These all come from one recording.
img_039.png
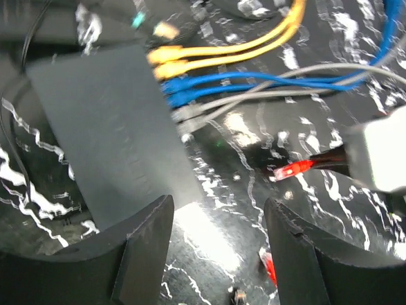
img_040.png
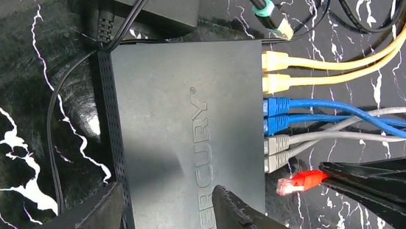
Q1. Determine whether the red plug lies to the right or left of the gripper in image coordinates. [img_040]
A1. right

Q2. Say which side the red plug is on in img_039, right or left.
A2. right

